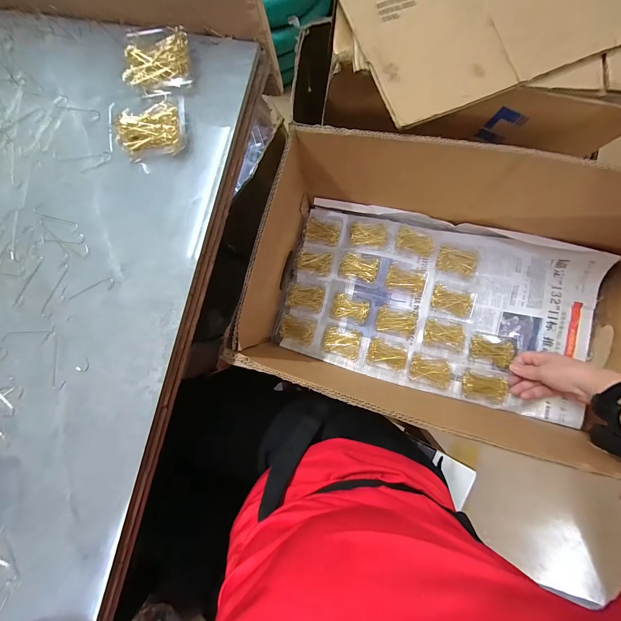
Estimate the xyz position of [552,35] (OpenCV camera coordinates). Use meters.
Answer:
(0.318, -0.361, 0.348)

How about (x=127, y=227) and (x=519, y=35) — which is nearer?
(x=127, y=227)

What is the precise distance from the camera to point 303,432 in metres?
0.403

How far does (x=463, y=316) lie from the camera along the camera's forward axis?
0.504 meters

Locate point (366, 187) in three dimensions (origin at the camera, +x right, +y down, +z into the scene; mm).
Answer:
(95, -207, 448)

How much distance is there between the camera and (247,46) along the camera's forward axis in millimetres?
297

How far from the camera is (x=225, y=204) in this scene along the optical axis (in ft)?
0.988

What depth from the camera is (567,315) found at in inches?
18.96

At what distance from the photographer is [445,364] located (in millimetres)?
494

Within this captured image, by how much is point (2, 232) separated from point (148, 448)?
31.0 centimetres

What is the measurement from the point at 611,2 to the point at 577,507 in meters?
1.370

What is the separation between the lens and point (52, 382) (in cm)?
29.5

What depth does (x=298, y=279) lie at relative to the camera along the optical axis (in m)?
0.559

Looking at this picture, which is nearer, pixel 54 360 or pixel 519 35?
pixel 54 360

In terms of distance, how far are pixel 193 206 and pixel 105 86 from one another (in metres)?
0.190

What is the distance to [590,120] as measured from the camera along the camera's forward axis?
1.377ft

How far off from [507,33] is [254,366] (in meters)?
0.534

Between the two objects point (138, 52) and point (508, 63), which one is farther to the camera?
point (508, 63)

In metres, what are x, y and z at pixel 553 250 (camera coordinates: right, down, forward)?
(0.448, -0.110, 0.490)

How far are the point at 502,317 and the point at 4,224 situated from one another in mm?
762

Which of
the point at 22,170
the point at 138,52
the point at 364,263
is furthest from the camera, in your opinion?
the point at 364,263

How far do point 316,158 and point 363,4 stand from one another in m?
0.171

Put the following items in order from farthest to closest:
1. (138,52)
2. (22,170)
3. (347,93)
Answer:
(347,93), (22,170), (138,52)
